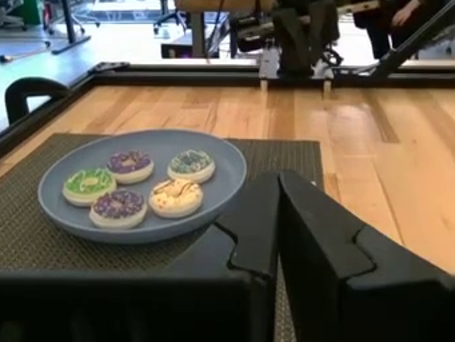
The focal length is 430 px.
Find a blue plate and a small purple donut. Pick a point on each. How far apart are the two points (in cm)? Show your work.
Blue plate: pixel (162, 143), depth ~ 50.9 cm
Small purple donut: pixel (126, 163), depth ~ 45.9 cm
Difference across the image ~ 3.4 cm
Depth difference = 50.9 - 45.9 = 5.0 cm
Distance = sqrt(difference across the image**2 + depth difference**2) = sqrt(3.4**2 + 5.0**2) = 6.0 cm
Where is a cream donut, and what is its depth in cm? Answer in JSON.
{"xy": [191, 164], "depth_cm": 45.4}
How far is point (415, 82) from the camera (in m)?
0.737
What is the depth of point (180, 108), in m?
0.666
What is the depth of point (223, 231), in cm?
7.2
